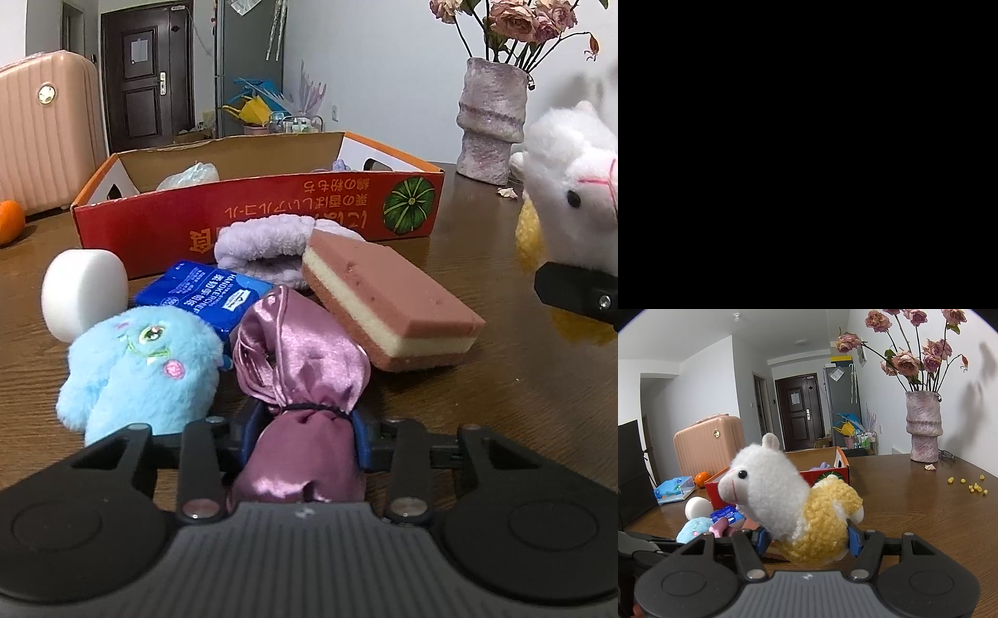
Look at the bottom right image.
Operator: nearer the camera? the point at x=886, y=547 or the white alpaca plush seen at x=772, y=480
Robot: The point at x=886, y=547
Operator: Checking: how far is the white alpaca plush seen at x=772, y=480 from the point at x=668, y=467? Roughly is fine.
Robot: Approximately 448 centimeters
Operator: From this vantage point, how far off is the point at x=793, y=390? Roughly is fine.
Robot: Approximately 443 centimeters
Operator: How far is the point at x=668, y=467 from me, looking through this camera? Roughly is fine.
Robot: Approximately 317 centimeters
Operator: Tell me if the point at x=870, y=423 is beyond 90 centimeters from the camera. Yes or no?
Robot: Yes
